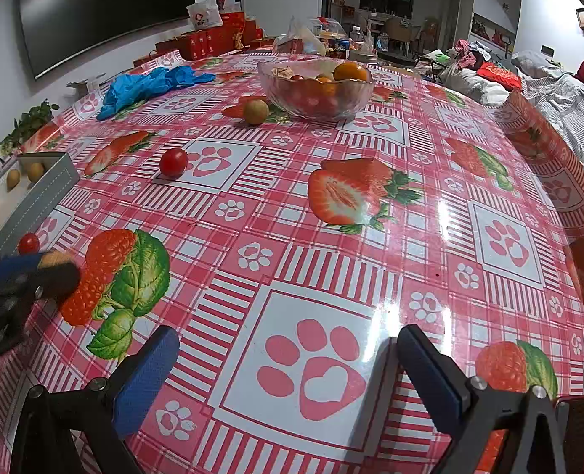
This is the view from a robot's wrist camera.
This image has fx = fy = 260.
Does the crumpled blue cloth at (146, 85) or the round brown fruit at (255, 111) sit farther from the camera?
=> It would be the crumpled blue cloth.
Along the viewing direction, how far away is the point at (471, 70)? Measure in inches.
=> Close to 57.7 in.
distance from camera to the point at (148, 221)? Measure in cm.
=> I'd say 15.7 cm.
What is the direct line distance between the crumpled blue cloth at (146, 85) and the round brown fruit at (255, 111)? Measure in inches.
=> 10.2 in or so.
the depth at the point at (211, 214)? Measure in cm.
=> Roughly 15.9 cm from the viewpoint.
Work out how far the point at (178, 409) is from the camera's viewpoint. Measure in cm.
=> Somewhere near 8.6 cm.
